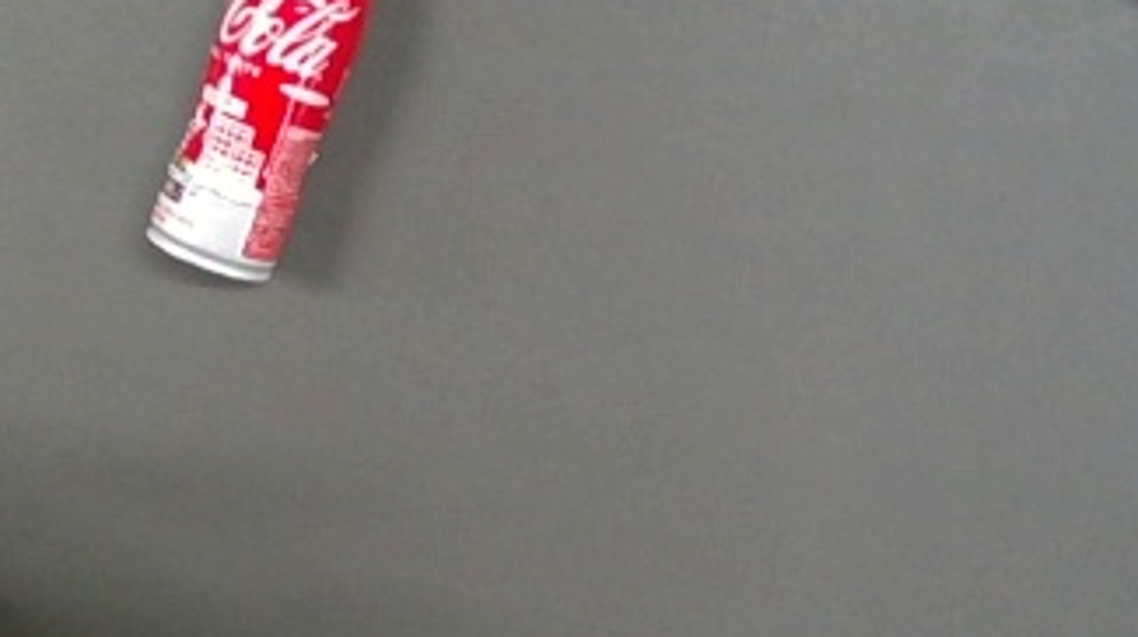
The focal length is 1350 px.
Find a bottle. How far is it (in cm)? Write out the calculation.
Position in the image: (292, 22)
Edges: (226, 12), (355, 57)
Span in pixels = √((355 − 226)² + (57 − 12)²) = 137 px
True span ≈ 5.1 cm
Depth = focal length × true span ÷ span in pixels = 1350 × 5.1 ÷ 137 = 50.3 cm
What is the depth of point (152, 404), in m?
0.588
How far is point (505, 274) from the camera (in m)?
0.566
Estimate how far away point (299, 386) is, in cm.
58.2
